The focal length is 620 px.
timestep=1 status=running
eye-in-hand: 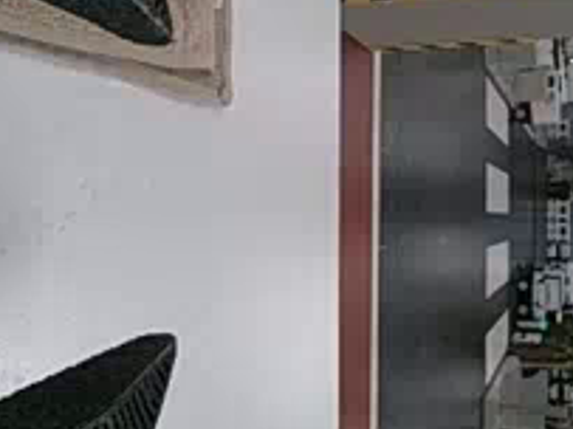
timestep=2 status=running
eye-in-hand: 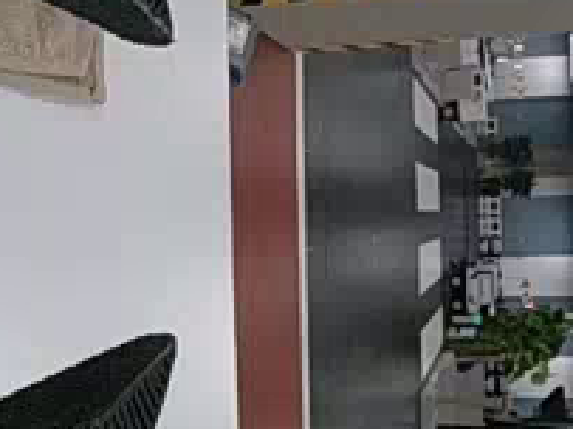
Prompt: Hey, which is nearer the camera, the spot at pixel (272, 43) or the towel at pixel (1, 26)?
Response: The towel at pixel (1, 26).

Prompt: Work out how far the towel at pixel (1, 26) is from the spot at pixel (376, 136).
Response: 15.2 feet.

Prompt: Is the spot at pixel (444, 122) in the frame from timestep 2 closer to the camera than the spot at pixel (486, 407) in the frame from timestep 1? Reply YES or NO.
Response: NO.

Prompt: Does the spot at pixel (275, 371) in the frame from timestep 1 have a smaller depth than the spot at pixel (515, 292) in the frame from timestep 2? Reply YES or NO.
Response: YES.

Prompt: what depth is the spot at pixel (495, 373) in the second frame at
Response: 30.2 feet.

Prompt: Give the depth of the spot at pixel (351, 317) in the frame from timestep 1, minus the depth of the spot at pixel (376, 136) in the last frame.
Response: -6.6 feet.

